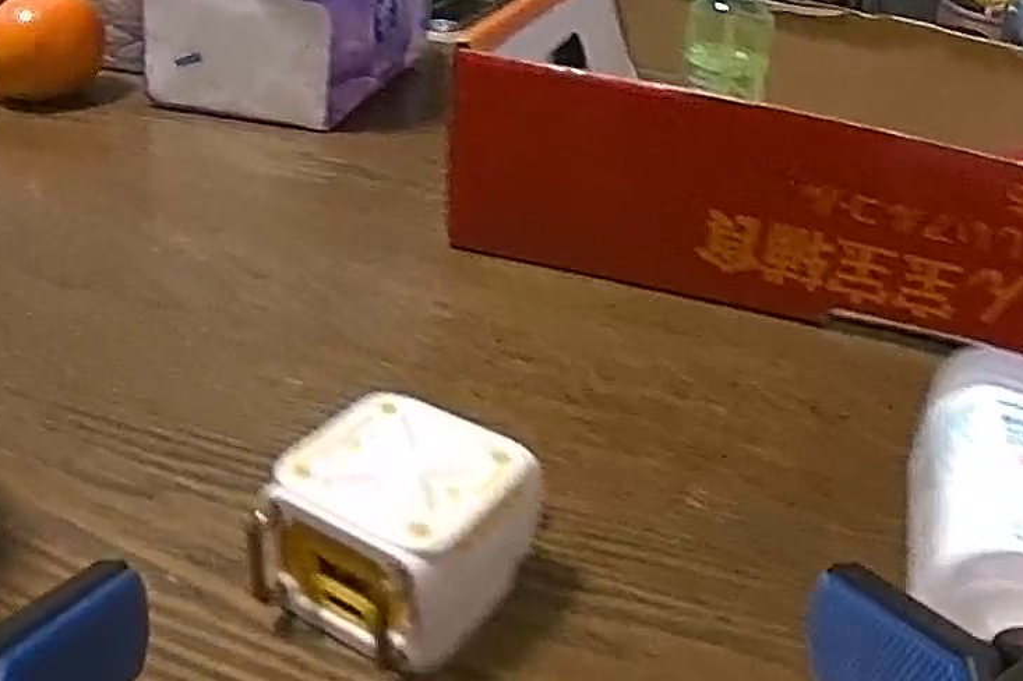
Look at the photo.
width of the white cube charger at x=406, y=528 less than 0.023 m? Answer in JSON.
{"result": false}
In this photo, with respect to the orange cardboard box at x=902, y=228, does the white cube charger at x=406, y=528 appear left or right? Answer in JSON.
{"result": "left"}
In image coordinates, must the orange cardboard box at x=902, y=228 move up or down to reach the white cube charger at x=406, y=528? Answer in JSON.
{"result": "down"}
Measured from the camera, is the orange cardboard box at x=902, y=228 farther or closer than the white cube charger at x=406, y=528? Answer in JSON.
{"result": "farther"}
